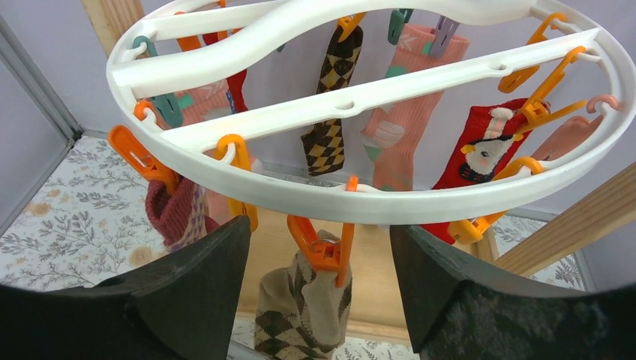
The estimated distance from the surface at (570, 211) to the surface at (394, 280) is 0.301 meters.
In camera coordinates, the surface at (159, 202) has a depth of 0.197 meters.
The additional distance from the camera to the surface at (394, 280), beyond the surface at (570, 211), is 0.187 meters.
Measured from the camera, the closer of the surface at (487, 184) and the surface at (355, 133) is the surface at (487, 184).
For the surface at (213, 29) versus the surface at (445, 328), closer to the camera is the surface at (445, 328).
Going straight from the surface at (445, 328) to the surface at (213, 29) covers 0.274 meters.
